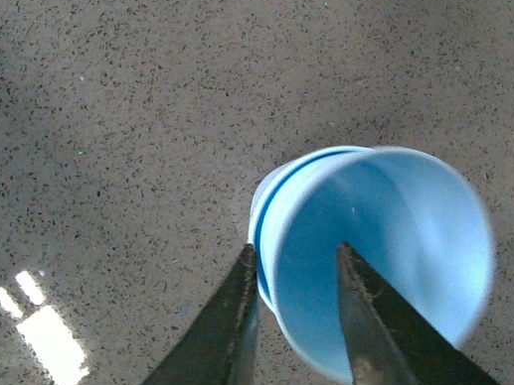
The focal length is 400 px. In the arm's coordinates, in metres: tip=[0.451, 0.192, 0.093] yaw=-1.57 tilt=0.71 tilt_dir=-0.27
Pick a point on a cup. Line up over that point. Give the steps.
Cup: pixel (405, 208)
Spot straight below the gripper: (226, 236)
Offset right in the picture ≈ 0.055 m
Offset up in the picture ≈ 0.014 m
Picture right, in the arm's axes = (cos(yaw), sin(yaw)) = (cos(-1.57), sin(-1.57)) = (0.001, -1.000)
Picture up, in the arm's axes = (-sin(yaw), cos(yaw)) = (1.000, 0.001)
Move = offset right × picture right + offset up × picture up = 0.055 × (0.001, -1.000) + 0.014 × (1.000, 0.001) = (0.014, -0.055) m
New position = tip + move = (0.451, 0.192) + (0.014, -0.055) = (0.465, 0.137) m
Distance to move = √(0.014² + (-0.055)²) = 0.057 m
Lined up to begin with (within 0.02 m)? 0.057 ≥ 0.02, so no
